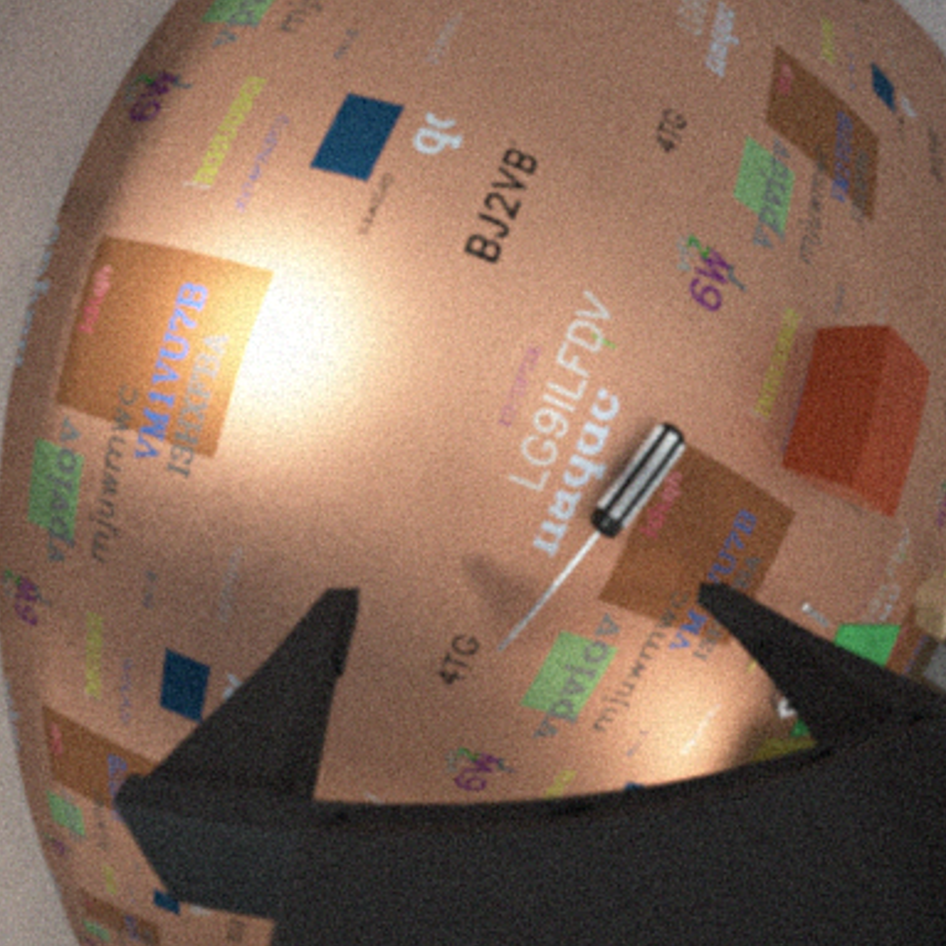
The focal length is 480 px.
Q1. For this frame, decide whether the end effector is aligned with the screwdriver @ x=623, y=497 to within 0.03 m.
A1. no

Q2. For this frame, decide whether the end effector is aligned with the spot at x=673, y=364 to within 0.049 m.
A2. no

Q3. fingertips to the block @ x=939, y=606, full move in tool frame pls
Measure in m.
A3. 0.399 right, 0.071 down, 0.088 forward

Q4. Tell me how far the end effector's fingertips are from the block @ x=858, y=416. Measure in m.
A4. 0.210

